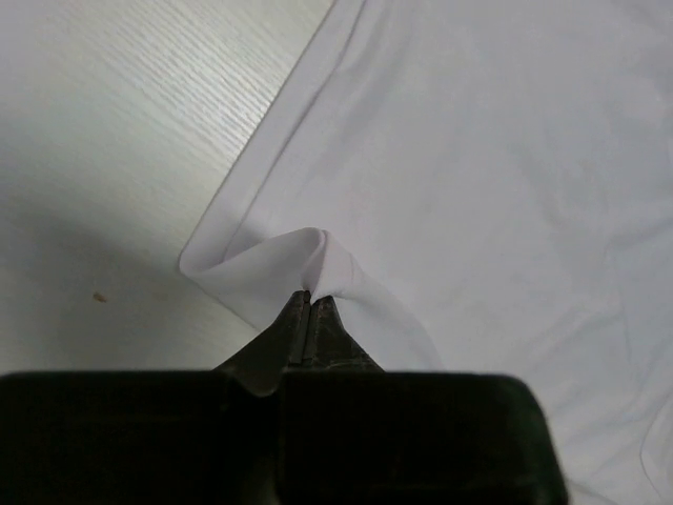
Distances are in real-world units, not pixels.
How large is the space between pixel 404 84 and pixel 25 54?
0.177m

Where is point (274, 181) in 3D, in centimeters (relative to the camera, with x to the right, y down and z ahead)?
(-2.8, -3.9, 21.4)

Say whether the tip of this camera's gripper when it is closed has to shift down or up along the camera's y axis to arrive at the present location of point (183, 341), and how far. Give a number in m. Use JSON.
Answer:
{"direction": "down", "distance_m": 0.028}

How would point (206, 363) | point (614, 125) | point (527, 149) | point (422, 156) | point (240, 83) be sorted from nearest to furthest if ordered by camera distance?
point (240, 83) → point (206, 363) → point (422, 156) → point (527, 149) → point (614, 125)

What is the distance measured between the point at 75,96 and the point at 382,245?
6.71 inches

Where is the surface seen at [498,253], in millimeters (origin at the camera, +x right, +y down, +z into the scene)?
(119, -2, 288)

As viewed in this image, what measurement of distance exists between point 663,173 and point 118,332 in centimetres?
42.1

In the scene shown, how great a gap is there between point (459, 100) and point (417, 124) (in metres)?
0.032

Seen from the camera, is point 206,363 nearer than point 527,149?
Yes

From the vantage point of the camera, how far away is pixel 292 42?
0.661 ft

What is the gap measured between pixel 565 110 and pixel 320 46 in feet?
0.602

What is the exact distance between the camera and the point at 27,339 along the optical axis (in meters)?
0.186

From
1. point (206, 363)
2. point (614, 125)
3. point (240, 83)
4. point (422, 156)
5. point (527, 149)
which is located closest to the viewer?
point (240, 83)

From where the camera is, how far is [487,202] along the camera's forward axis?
27.4 centimetres

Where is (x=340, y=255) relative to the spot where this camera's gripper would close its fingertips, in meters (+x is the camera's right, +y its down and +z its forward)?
(0.012, -0.017, 0.082)

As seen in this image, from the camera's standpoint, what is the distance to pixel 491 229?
281 mm

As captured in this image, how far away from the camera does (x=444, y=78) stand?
239mm

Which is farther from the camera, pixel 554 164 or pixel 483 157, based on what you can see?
pixel 554 164

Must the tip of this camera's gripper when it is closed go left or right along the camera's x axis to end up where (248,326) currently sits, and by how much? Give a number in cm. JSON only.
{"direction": "left", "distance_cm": 3.9}

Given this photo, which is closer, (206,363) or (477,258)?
(206,363)

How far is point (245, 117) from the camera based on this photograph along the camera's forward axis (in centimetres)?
20.1

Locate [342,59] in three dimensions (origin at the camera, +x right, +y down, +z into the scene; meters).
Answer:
(0.007, -0.102, 0.213)

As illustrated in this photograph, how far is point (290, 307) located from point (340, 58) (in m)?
0.148

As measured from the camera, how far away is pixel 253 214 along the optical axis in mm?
214

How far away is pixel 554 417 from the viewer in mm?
360

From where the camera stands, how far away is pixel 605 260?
0.337m

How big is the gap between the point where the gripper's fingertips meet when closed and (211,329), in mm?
93
